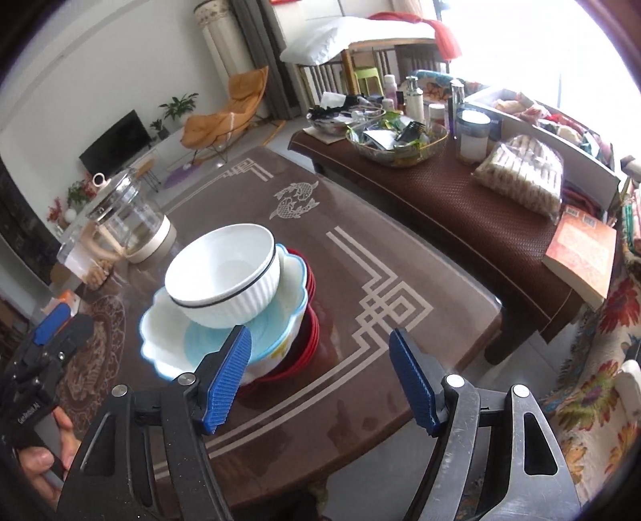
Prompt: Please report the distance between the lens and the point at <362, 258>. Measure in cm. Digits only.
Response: 31.5

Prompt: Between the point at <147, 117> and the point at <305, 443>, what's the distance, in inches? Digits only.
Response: 124.9

